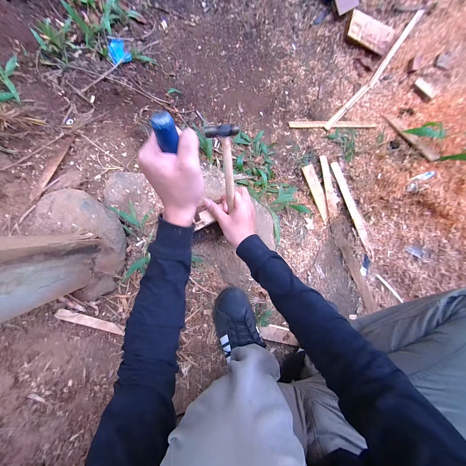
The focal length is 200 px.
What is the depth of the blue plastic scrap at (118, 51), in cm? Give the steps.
Opposite edges: (116, 38), (116, 64)
True size ≈ 8.4 cm
Size in pixels = 64 - 38 = 26 px
Depth = focal length * true size / size in pixels = 200 * 8.4 / 26 = 64.6 cm
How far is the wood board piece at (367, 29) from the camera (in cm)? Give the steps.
Opposite edges: (349, 22), (391, 43)
True size ≈ 21.2 cm
Size in pixels = sqrt((391 - 349)^2 + (43 - 22)^2) = 47 px
Depth = focal length * true size / size in pixels = 200 * 21.2 / 47 = 90.2 cm
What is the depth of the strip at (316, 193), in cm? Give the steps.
Opposite edges: (305, 166), (327, 220)
True size ≈ 22.4 cm
Size in pixels = sqrt((327 - 305)^2 + (220 - 166)^2) = 58 px
Depth = focal length * true size / size in pixels = 200 * 22.4 / 58 = 77.2 cm
